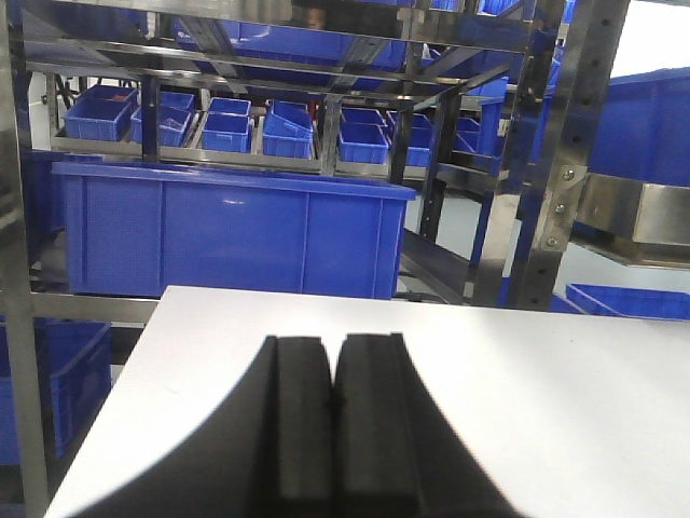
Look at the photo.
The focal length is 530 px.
- Check whether the spot at pixel [102, 369] lies at a greater depth than the spot at pixel [136, 213]. (Y/N)
= Y
- At what distance from the camera does the spot at pixel [373, 251] appear? (in cm)
= 72.3
- depth of the spot at pixel [350, 412]
(in cm)
= 8.6
- How far back from the lens is the spot at pixel [292, 281]? (in cm)
= 72.1
- In the actual world, the spot at pixel [373, 251] is how far from the spot at pixel [350, 412]? (in cm)
= 63.9
